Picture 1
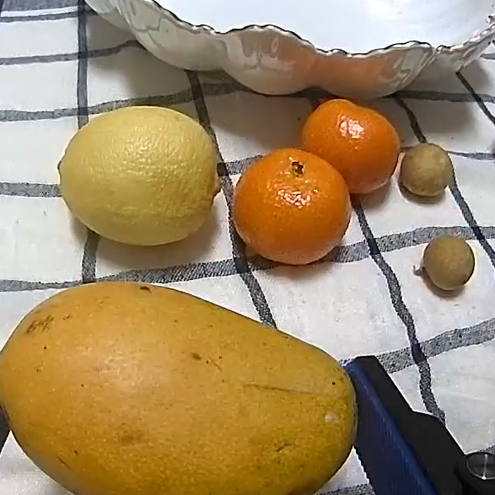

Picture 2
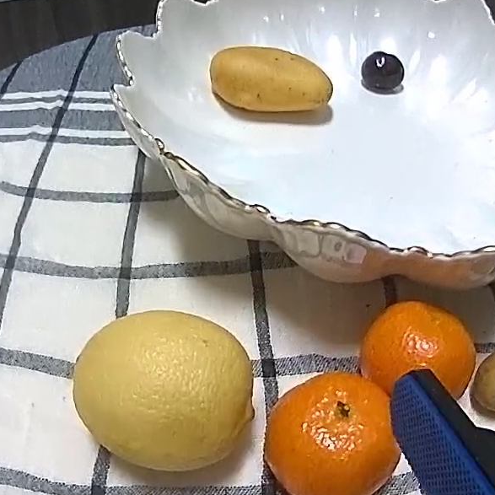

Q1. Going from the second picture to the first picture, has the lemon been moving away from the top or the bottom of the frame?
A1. the bottom

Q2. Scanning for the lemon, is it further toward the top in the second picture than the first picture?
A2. no

